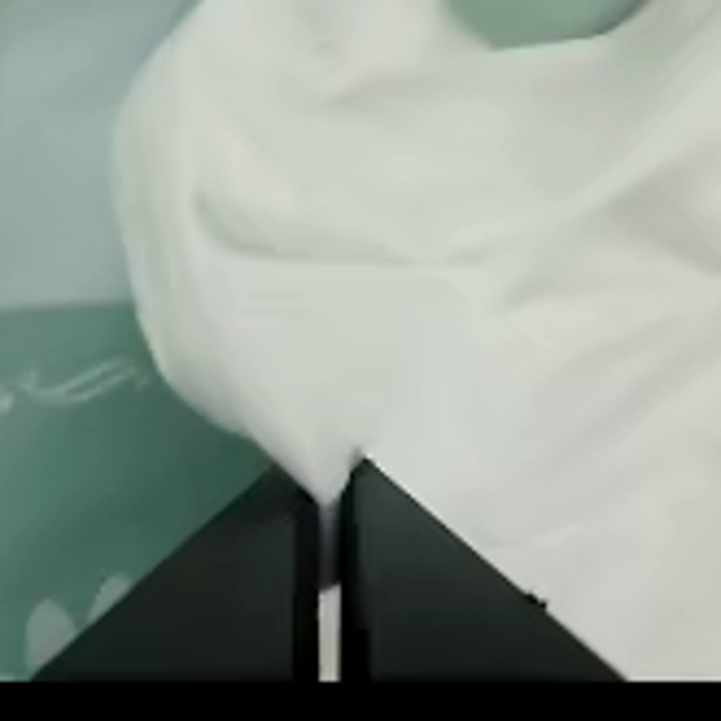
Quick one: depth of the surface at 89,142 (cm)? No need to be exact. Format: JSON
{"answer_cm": 23}
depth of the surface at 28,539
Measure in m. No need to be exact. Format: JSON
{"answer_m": 0.26}
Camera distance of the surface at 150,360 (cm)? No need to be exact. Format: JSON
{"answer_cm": 26}
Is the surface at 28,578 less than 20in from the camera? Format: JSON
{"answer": true}
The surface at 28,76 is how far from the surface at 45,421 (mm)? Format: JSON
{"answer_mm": 84}
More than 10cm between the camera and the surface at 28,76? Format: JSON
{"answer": true}
